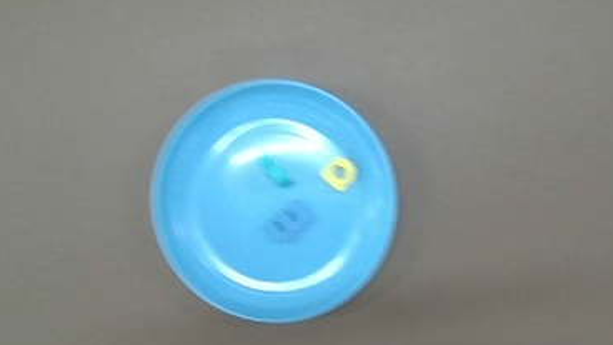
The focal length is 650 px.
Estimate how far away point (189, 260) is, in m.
0.536
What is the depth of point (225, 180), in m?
0.539
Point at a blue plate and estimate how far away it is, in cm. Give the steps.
Pixel: (274, 192)
Opposite edges: (152, 201), (397, 201)
Span in the image = 397 − 152 = 245 px
Actual span ≈ 19.9 cm
Distance from the camera = focal length × actual span ÷ span in the image = 650 × 19.9 ÷ 245 = 52.8 cm
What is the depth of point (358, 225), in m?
0.538
